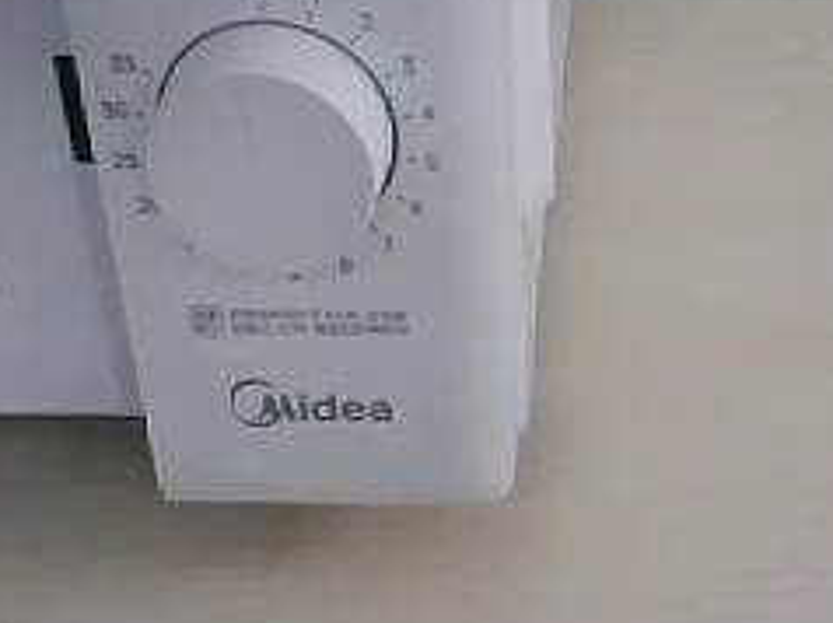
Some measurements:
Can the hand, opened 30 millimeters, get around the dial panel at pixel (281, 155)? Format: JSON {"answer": false}
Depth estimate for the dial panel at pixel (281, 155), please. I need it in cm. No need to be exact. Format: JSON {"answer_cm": 32}
